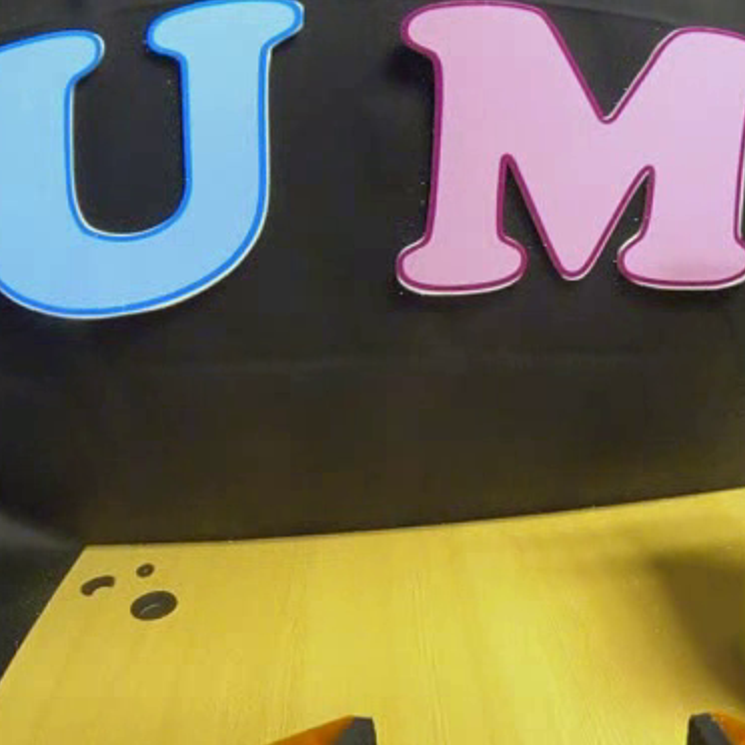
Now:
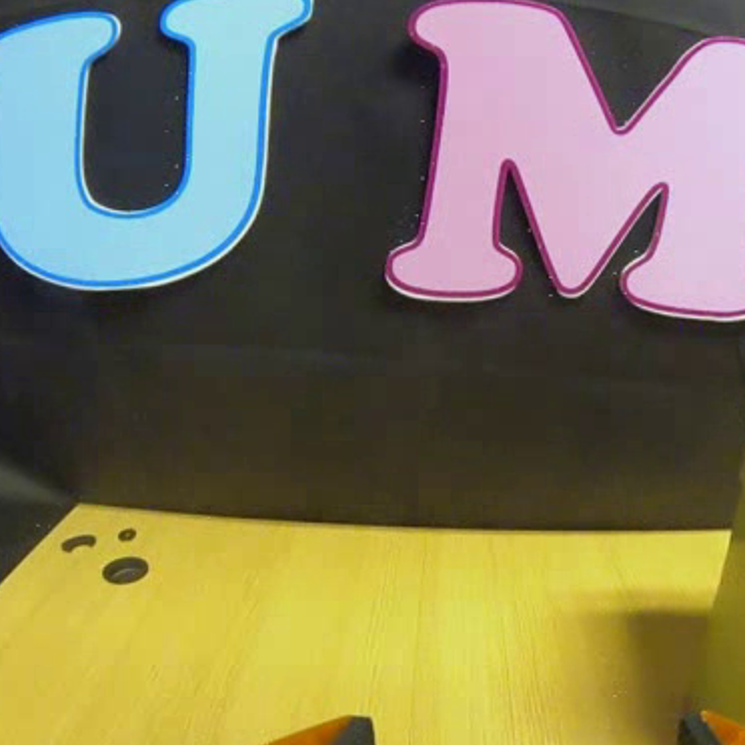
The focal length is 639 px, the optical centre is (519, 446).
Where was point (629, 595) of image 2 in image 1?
[658, 565]
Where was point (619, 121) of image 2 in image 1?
[605, 110]
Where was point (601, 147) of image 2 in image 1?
[591, 136]
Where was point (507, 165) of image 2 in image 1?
[506, 159]
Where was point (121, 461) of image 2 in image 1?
[128, 496]
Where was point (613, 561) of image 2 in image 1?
[634, 534]
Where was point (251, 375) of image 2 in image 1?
[265, 388]
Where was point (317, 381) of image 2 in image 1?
[333, 387]
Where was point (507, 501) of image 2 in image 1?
[527, 487]
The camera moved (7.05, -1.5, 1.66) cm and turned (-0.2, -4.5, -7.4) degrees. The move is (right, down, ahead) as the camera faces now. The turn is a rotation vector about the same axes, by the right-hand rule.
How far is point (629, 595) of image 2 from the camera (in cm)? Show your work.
Same point in image 1: (658, 565)
Lens distortion: too large to triangulate
Depth ≈ 63.6 cm
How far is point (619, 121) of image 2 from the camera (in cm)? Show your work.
Same point in image 1: (605, 110)
Lens distortion: too large to triangulate
Depth ≈ 45.8 cm
